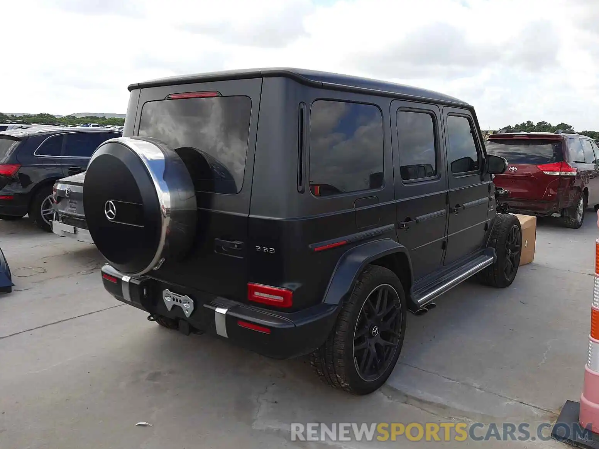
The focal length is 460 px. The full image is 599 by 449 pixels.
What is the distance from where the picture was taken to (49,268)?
5798 mm

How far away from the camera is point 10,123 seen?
21180 millimetres

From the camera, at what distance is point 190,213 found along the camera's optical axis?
2.72 metres

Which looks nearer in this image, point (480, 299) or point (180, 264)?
point (180, 264)

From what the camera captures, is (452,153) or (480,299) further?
(480,299)

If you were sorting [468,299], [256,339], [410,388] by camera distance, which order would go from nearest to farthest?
[256,339] → [410,388] → [468,299]

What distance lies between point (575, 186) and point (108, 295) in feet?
26.1

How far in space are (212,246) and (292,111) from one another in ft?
3.04

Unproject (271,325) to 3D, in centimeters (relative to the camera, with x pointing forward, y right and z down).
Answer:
(251, -15, 55)

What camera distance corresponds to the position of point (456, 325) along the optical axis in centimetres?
429

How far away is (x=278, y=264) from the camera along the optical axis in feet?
8.29

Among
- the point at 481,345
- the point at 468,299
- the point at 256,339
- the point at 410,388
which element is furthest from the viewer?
the point at 468,299

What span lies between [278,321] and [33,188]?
6465 millimetres

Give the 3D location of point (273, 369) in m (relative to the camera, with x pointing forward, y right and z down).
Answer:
(3.44, -0.19, 1.08)

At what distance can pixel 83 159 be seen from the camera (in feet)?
26.1

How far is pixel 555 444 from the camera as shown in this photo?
104 inches

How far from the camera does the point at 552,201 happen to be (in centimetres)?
819

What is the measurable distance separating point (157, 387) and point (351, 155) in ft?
6.73

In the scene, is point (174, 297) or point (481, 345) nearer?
point (174, 297)

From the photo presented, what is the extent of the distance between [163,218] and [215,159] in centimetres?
47

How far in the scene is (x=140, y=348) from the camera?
147 inches

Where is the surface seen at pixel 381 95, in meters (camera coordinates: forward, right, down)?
(3.23, 0.57, -0.89)

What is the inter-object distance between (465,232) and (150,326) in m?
3.07
